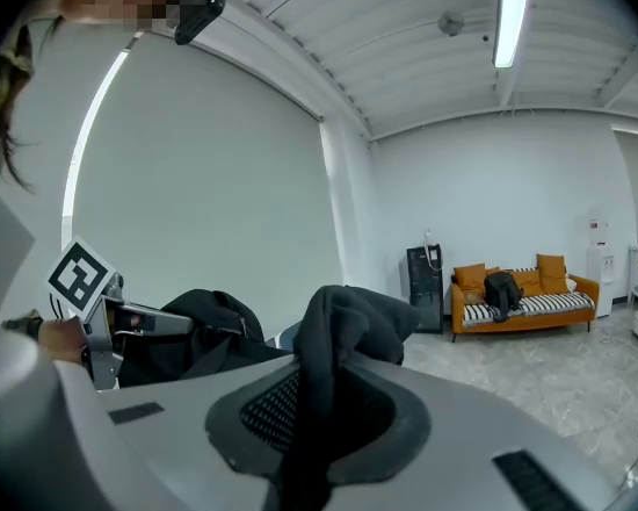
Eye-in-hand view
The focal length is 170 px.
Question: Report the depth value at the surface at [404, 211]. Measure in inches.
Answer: Approximately 83.7in

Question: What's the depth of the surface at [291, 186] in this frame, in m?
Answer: Approximately 1.189m

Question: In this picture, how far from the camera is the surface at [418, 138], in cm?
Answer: Approximately 191.1cm

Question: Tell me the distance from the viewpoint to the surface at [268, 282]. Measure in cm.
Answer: Approximately 95.1cm

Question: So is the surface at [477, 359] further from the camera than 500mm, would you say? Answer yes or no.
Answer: Yes

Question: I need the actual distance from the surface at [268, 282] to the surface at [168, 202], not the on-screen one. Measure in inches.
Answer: Approximately 24.4in

